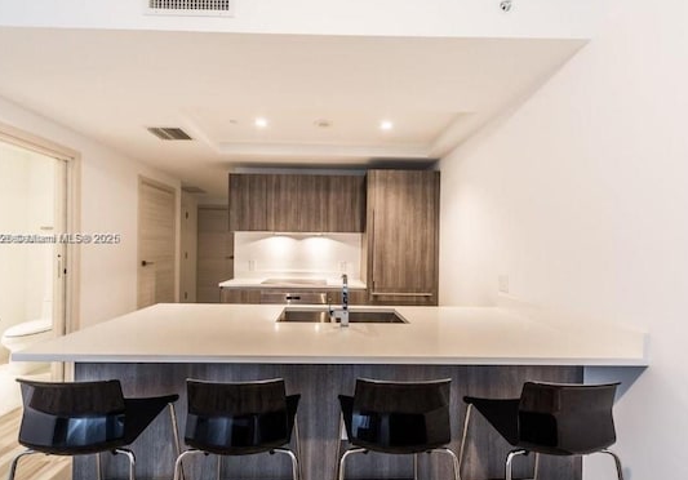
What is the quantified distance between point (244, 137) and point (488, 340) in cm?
331

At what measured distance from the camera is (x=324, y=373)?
2007 millimetres

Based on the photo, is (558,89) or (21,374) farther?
(21,374)

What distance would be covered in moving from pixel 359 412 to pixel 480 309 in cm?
159

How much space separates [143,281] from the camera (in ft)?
16.9

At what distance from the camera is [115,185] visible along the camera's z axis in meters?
4.39

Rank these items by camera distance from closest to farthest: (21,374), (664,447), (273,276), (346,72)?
(664,447) < (346,72) < (21,374) < (273,276)

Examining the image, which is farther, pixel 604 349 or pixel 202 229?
pixel 202 229

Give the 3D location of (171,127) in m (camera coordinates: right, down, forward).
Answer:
(-1.41, -0.92, 3.46)

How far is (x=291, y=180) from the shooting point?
16.2ft

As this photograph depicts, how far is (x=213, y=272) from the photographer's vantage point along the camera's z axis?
7.90 m

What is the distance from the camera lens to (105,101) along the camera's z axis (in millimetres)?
2836

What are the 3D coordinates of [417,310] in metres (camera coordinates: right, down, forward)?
(0.50, 0.47, 2.77)

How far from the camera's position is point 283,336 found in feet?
6.39

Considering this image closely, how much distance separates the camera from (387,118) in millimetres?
3461

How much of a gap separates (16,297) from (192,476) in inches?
162

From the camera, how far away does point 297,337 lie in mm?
1927

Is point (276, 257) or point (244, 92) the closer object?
point (244, 92)

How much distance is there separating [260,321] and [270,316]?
0.54 ft

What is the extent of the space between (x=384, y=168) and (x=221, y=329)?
11.1 feet

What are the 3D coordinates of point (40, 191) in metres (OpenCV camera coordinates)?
(-3.45, -0.55, 4.90)

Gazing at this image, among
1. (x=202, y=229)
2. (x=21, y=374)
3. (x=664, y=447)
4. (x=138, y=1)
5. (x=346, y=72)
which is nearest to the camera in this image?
(x=664, y=447)

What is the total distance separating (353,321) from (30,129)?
8.92 ft
